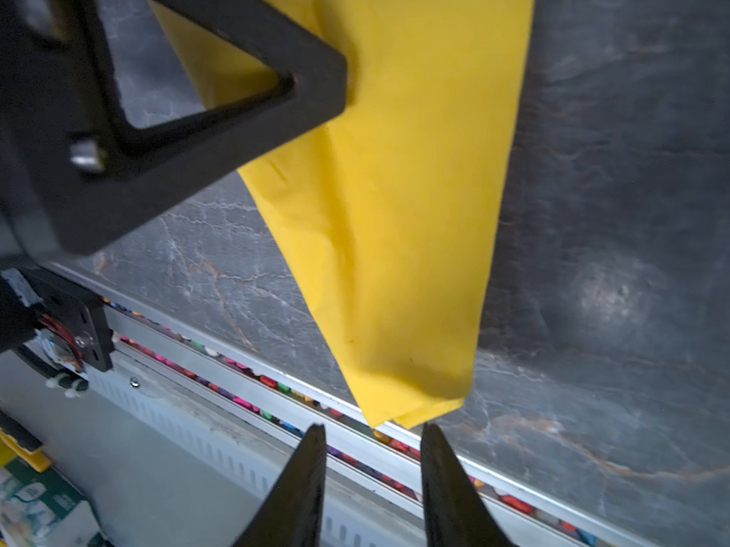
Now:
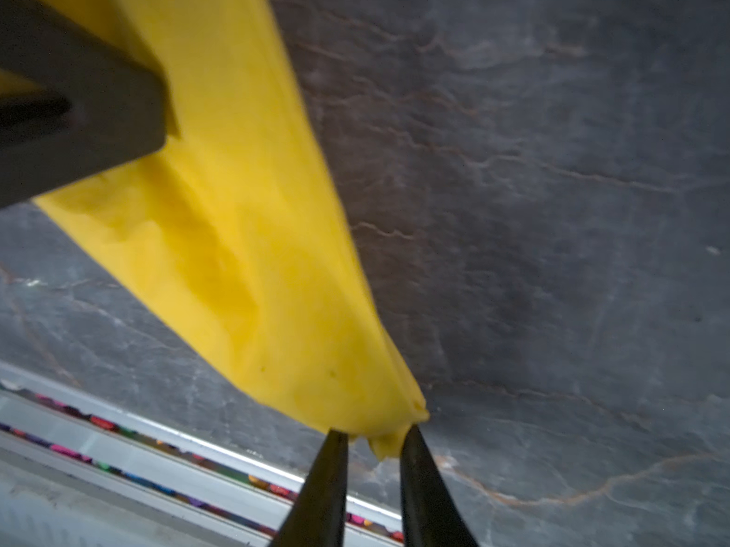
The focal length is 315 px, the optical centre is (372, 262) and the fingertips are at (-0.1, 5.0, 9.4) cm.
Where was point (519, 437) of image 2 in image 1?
[628, 406]
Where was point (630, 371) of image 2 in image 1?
out of view
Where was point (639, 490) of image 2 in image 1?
out of view
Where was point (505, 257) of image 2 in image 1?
[601, 234]
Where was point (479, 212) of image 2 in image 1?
[572, 197]
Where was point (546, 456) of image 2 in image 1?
[660, 427]
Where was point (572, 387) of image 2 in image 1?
[684, 356]
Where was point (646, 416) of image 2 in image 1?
out of view
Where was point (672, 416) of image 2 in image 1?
out of view
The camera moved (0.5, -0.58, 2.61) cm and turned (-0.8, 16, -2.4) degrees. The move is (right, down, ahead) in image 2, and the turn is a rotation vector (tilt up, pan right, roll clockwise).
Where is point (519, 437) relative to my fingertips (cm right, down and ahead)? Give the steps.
Match in image 1: (628, 406)
Lens distortion: small
With the camera's turn undone = (628, 406) rotated by (0.8, -16, 2.4) degrees = (501, 386)
Shift in y = 386 − 437 = -51 px
Pixels from centre = 386 − 262 = 124 px
Depth = (focal length × move down − pixels from centre × move ahead) ÷ shift = (315 × (-0.58) − 124 × 2.61) ÷ (-51) = (-182.7 − 323.64) ÷ (-51) = -506.34 ÷ (-51) = 9.9 cm
Right of the camera ≈ 4.6 cm
Down from the camera ≈ 5.2 cm
Offset = (right, down, depth) − fingertips = (4.6, 5.2, 9.9) − (-0.1, 5.0, 9.4) = (4.7, 0.2, 0.5) cm
Would closing now pinch that exact spot? maybe
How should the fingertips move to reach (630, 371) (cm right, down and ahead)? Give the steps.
Match in image 1: out of view, so can't triangulate
Depth by eye ≈ 8.8 cm
Right of the camera ≈ 7.2 cm
Down from the camera ≈ 2.9 cm
Offset = (right, down, depth) − fingertips = (7.2, 2.9, 8.8) − (-0.1, 5.0, 9.4) = (7.3, -2.1, -0.6) cm
Would closing now pinch that exact spot? no
